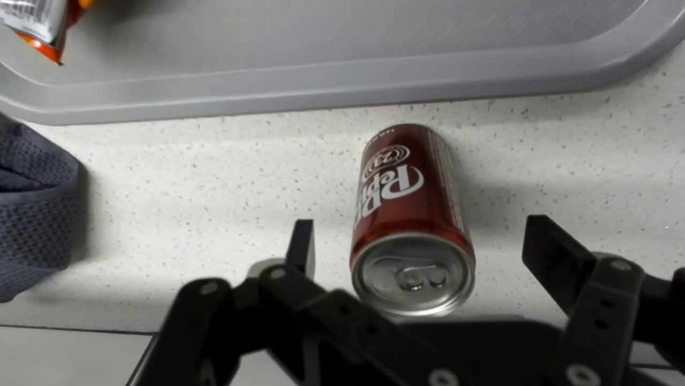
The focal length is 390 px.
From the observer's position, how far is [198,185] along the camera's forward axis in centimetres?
28.6

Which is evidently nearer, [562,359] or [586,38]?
[562,359]

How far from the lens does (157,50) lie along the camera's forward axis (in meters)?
0.229

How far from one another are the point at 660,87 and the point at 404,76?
0.465 ft

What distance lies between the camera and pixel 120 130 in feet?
0.874

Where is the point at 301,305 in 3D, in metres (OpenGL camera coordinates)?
(-0.011, -0.029, -0.095)

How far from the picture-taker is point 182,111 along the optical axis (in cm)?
23.4

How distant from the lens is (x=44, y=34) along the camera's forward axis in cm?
18.2

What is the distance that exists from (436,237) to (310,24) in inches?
5.25

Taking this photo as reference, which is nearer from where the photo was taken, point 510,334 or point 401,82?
point 510,334

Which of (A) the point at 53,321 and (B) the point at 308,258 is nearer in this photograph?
(B) the point at 308,258

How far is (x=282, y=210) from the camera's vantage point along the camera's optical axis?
292 mm

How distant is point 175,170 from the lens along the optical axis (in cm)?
28.1

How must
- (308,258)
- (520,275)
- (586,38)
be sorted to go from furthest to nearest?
1. (520,275)
2. (586,38)
3. (308,258)

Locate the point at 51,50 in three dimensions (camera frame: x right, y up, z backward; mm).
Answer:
(-140, 65, -185)

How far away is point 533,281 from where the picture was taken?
307mm

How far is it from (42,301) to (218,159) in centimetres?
27.7

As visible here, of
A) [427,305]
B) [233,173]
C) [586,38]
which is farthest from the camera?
[233,173]

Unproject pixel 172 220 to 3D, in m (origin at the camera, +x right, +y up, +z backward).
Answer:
(-0.137, -0.025, -0.309)

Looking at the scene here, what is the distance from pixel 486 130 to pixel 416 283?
116 millimetres

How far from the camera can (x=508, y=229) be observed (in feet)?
0.923

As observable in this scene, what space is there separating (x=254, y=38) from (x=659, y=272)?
32.6cm

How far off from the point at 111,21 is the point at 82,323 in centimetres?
32.7
